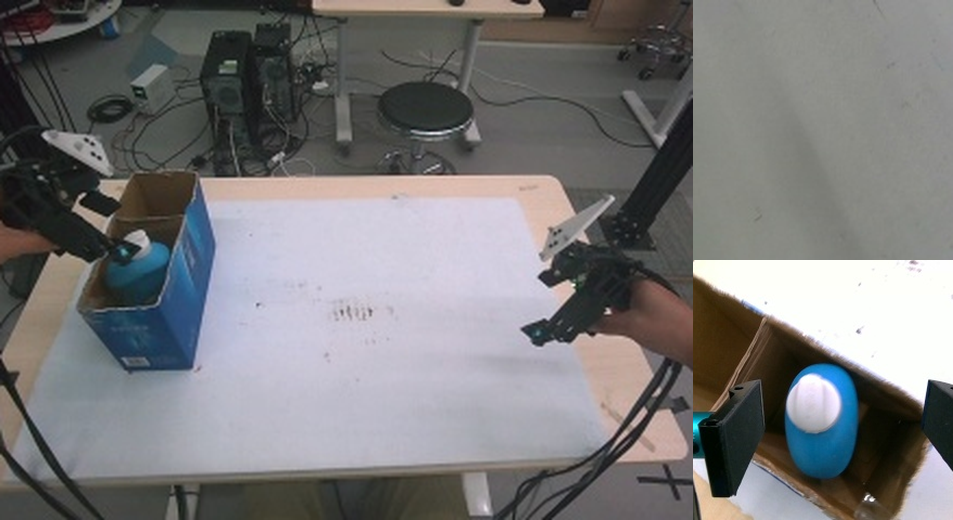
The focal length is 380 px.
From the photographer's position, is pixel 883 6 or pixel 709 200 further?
pixel 883 6

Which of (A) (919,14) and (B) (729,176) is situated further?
(A) (919,14)

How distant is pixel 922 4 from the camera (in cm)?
25.7

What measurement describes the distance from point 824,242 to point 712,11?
6.61 inches

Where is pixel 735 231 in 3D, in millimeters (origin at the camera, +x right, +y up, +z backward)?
(-55, -63, -233)

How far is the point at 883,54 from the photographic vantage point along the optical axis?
0.25 m

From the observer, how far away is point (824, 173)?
241 millimetres

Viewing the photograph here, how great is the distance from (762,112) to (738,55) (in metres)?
0.04

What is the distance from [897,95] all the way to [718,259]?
15.4cm

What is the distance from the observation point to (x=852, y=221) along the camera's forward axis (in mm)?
240

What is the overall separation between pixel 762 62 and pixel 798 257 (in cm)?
12.6

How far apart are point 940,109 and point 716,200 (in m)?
0.15

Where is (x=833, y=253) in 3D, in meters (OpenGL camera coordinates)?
(0.006, -0.076, -0.237)

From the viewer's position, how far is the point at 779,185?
0.24 meters

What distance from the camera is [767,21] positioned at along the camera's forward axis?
24.7 cm

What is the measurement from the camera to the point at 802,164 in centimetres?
24.0

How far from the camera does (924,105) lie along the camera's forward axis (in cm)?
25.1

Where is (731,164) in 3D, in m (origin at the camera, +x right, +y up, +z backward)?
(-0.059, -0.022, -0.236)

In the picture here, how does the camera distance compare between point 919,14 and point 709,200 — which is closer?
point 709,200

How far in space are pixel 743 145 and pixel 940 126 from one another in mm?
127

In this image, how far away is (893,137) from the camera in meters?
0.25
